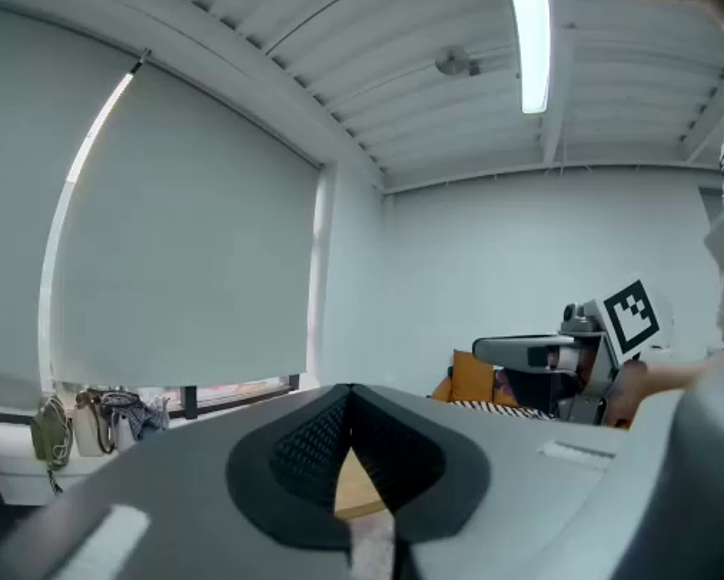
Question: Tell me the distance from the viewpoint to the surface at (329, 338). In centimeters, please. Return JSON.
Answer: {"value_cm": 182.5}

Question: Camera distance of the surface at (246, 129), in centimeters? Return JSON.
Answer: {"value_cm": 128.2}

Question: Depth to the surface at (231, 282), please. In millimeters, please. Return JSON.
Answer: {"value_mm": 1279}

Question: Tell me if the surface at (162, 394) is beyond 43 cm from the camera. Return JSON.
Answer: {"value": true}

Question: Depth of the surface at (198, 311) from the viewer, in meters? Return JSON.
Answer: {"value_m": 1.093}

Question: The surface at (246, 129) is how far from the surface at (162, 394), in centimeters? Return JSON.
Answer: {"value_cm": 199.0}

